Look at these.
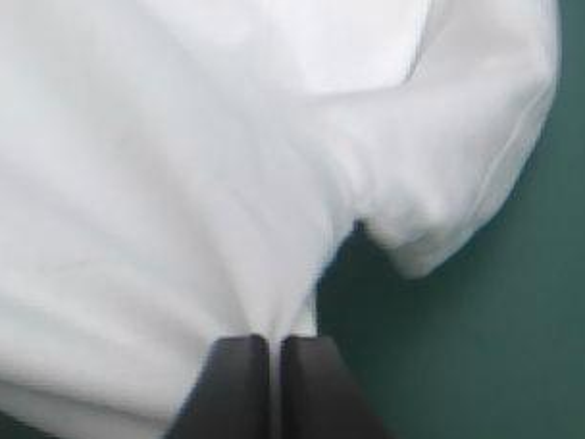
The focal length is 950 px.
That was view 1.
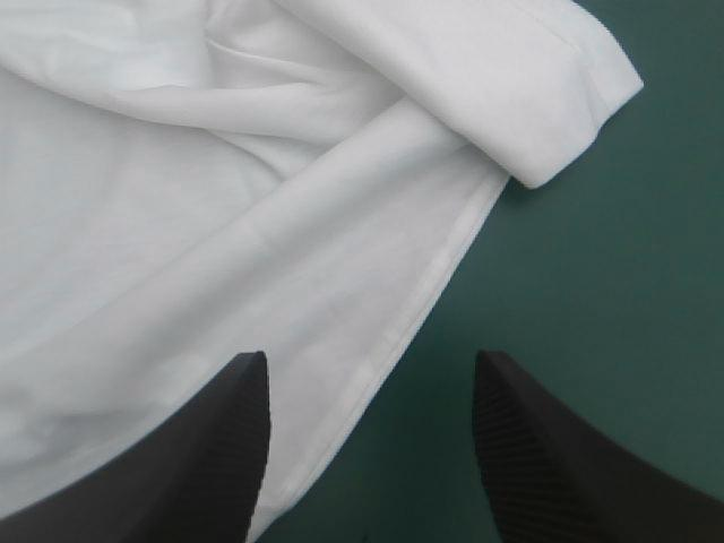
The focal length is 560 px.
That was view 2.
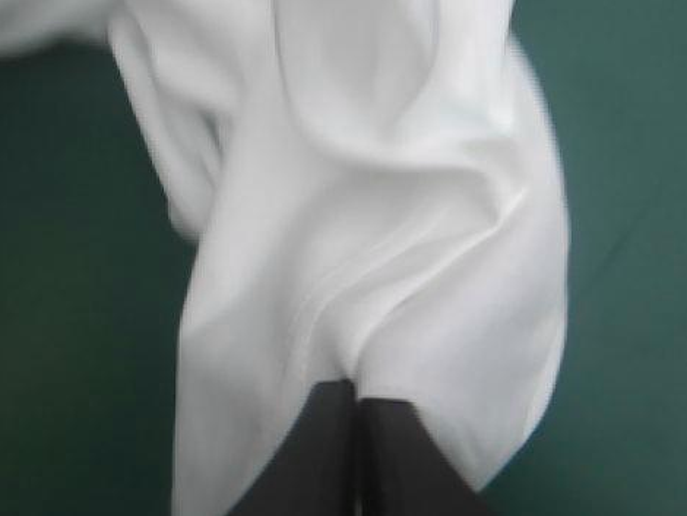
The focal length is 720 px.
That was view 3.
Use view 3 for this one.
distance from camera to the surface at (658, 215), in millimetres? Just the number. 189
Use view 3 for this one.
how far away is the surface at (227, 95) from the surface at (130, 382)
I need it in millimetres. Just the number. 90
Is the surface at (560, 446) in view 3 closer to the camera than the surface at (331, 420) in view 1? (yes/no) No.
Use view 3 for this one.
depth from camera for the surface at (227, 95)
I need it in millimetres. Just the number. 189
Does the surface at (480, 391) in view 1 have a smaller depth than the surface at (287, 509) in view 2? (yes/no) No.
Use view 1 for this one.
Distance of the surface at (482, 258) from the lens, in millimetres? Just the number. 284
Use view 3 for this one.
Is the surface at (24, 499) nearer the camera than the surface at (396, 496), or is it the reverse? surface at (396, 496)
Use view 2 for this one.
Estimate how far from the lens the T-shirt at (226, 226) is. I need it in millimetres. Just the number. 239
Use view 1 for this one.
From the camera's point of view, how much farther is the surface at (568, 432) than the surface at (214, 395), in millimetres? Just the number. 166
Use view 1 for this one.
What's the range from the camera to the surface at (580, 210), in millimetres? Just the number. 285
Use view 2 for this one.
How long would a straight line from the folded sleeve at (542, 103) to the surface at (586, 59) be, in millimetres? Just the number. 28
